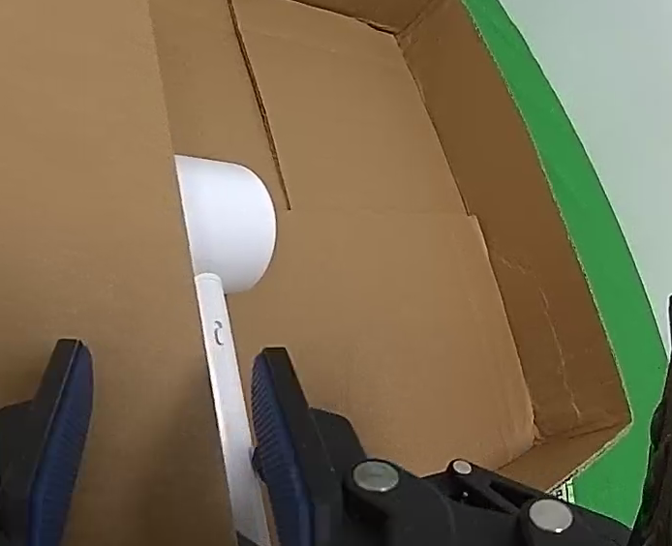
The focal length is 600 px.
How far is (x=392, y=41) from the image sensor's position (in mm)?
471

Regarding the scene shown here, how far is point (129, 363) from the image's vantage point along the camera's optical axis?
13.3 cm

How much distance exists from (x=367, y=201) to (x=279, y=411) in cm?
27.2

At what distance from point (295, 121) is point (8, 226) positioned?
0.806ft

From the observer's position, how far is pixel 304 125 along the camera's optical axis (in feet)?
1.15

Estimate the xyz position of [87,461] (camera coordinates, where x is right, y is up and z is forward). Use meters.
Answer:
(-0.052, -0.043, 0.118)

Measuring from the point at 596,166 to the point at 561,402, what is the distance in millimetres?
496

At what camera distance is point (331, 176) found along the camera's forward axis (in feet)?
1.15

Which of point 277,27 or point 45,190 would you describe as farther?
point 277,27

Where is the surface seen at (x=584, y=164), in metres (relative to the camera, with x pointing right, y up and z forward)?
(0.341, 0.132, 0.743)

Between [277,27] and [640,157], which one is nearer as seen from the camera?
[277,27]

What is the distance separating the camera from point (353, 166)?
0.37 metres

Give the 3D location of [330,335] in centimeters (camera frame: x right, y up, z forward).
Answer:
(-0.2, -3.1, 30.0)

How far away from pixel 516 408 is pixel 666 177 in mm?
492

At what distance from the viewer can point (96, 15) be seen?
166 millimetres

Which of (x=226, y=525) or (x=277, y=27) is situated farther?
(x=277, y=27)

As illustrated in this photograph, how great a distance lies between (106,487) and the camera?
119 millimetres

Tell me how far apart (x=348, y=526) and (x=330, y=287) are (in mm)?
235

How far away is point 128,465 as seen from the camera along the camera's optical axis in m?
0.12

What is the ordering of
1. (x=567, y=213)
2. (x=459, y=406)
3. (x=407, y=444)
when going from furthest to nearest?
1. (x=567, y=213)
2. (x=459, y=406)
3. (x=407, y=444)

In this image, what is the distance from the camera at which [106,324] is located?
0.13 m

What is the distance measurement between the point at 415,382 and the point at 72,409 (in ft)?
0.83

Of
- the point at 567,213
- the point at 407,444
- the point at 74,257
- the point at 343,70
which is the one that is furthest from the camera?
the point at 567,213
